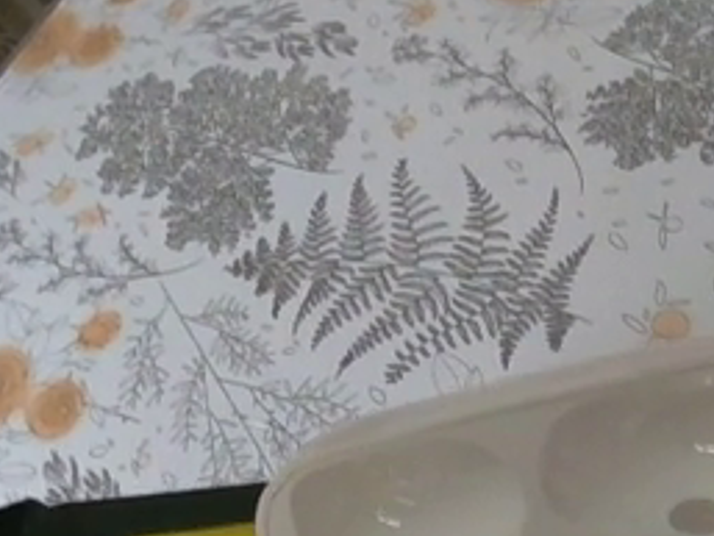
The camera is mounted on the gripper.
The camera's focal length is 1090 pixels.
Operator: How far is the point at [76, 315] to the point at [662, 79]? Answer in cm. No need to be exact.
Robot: Around 28cm.
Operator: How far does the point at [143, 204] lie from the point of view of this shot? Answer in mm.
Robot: About 518mm from the camera.
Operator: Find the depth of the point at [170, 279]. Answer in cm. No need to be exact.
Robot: Somewhere near 49cm.
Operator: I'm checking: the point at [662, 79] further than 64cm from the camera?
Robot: nope
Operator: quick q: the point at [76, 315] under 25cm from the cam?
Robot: nope
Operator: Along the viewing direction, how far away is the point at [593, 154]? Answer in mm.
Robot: Depth: 428mm.
